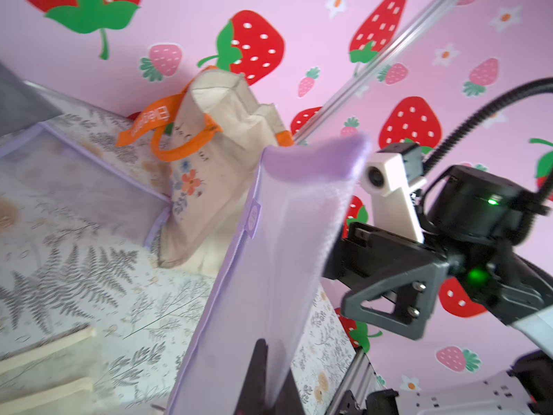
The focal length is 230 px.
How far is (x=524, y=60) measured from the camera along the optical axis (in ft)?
1.999

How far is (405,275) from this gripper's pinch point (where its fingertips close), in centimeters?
12.8

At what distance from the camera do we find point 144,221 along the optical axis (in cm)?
41.2

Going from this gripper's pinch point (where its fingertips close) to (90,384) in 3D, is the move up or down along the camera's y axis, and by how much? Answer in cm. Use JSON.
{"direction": "down", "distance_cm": 13.3}

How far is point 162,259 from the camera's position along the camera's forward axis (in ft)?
1.297

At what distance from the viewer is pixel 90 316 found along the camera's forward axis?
0.934 ft

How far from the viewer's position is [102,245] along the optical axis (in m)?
0.340

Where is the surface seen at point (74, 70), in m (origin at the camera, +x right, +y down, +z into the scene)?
(-0.352, -0.223, 0.404)

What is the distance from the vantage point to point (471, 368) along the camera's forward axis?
614mm

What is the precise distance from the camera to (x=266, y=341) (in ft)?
0.291

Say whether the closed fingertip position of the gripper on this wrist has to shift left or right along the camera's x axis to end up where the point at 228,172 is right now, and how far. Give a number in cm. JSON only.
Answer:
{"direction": "left", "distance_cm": 7.1}

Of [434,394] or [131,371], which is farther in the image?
[434,394]

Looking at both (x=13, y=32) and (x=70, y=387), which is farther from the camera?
(x=13, y=32)

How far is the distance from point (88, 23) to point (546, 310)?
2.218ft

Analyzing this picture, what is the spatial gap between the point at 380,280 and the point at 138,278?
34.4cm

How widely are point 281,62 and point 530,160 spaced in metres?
0.660

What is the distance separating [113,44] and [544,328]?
0.681 metres

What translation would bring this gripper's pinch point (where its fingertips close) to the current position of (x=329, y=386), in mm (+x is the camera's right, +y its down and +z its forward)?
(126, 339, 439)

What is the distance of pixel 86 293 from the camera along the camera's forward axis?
29.5cm

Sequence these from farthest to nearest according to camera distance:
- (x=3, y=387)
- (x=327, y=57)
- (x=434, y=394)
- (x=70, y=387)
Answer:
(x=327, y=57), (x=434, y=394), (x=70, y=387), (x=3, y=387)

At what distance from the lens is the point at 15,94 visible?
36.9 cm

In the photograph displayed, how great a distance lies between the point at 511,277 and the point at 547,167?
1.918 ft

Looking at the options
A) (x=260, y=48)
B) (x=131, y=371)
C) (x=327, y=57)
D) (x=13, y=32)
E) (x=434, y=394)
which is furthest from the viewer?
(x=327, y=57)

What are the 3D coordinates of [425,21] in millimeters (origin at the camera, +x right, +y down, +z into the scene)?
(454, -529, 734)

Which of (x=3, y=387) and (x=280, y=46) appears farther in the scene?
(x=280, y=46)

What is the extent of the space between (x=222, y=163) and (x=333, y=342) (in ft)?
1.835

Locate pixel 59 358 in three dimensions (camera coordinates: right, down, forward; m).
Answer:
(-0.239, 0.156, 0.244)
